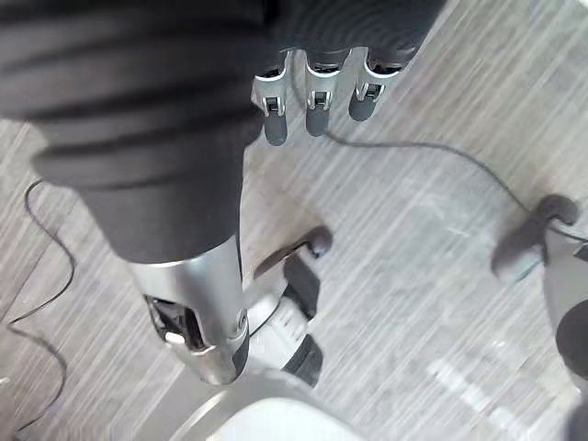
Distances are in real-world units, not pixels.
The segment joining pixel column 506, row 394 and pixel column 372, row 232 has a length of 18.2 inches.
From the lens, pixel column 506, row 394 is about 23.5 inches away.
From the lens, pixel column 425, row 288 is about 23.0 inches away.
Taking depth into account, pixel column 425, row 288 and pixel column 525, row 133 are 14.2 inches apart.
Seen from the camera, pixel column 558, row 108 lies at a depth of 20.9 inches.
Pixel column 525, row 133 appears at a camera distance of 21.2 inches.
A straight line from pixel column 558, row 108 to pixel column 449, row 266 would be 14.5 inches long.
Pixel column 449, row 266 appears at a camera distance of 22.7 inches.
